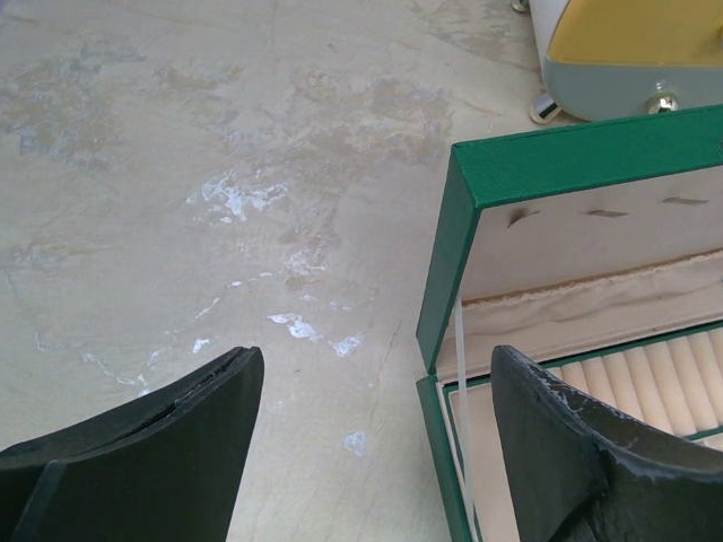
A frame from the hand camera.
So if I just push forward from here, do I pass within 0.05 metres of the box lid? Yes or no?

no

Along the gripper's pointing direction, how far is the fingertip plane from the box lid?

About 0.087 metres along the axis.

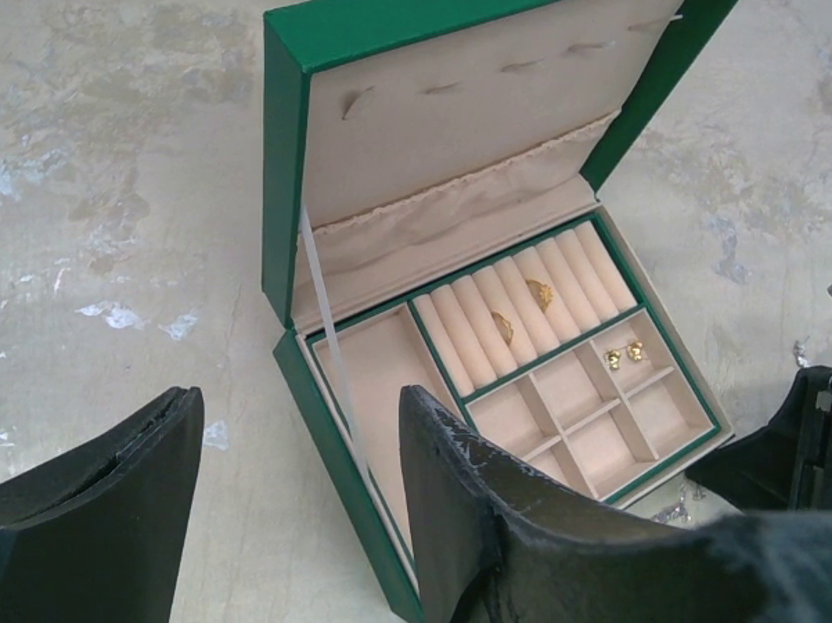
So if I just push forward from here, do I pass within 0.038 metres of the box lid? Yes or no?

no

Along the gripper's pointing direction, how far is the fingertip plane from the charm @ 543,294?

About 0.162 metres along the axis.

